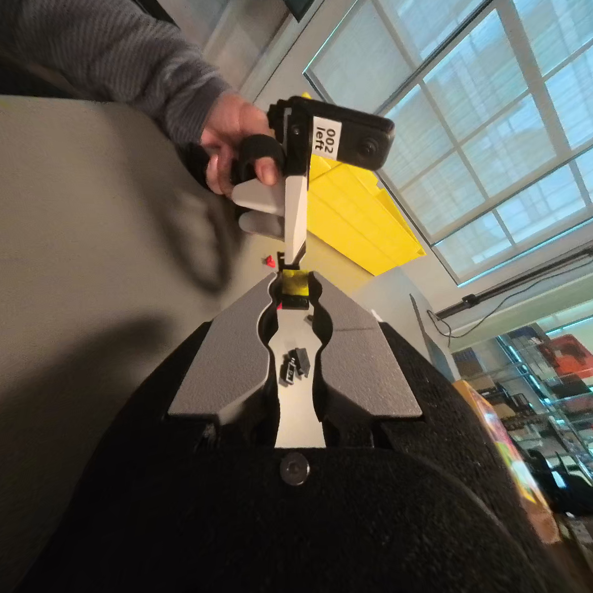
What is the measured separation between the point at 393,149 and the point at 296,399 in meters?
2.99

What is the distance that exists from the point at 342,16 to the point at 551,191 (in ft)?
8.47

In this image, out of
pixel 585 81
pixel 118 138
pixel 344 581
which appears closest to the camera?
pixel 344 581

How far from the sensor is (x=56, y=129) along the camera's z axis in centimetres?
15.7

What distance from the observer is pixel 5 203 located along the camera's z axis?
11.7 cm

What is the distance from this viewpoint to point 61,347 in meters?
0.11

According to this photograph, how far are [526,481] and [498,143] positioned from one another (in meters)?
3.10

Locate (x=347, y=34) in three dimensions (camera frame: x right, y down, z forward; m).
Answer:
(0.433, -2.221, 2.106)

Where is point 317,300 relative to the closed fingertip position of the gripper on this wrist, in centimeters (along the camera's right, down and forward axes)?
(1.0, 1.6, -3.5)

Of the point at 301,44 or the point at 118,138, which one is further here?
the point at 301,44

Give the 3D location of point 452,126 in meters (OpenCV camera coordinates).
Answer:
(1.475, -1.606, 2.354)

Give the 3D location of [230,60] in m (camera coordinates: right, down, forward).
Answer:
(-0.548, -1.957, 2.067)

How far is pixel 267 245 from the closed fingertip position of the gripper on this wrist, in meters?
0.13

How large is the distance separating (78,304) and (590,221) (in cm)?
403.6

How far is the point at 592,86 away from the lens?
81.27 inches

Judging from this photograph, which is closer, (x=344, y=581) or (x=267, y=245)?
(x=344, y=581)

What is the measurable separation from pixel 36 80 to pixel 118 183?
3.80 inches

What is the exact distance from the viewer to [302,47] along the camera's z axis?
7.076 feet

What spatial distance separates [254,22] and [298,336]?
2762 mm

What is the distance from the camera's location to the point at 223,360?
80 millimetres

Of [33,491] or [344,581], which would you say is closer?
[344,581]

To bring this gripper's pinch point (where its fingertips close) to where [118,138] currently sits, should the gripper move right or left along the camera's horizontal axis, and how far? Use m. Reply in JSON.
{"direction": "left", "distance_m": 0.138}

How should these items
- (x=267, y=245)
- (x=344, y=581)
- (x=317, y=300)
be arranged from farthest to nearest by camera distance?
(x=267, y=245) > (x=317, y=300) > (x=344, y=581)

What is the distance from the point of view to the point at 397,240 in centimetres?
42.0

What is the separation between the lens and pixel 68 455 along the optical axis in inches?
3.60

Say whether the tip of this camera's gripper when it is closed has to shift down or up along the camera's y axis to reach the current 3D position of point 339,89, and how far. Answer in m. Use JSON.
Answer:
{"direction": "up", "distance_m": 1.918}

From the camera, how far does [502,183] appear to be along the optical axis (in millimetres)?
2560
